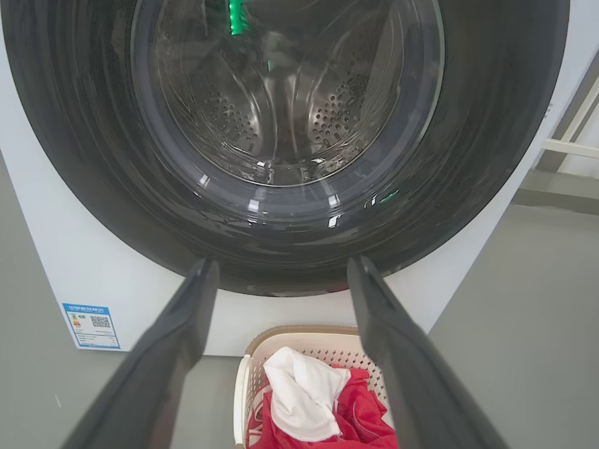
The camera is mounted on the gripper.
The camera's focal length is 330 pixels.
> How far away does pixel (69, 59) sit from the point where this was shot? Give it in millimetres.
About 280 mm
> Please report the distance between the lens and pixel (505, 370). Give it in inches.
About 27.3 in
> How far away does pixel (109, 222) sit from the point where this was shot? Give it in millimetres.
About 372 mm
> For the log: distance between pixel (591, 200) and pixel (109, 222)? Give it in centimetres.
About 164.5 cm
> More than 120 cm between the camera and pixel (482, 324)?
No
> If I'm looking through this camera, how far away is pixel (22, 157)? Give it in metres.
About 0.346 m
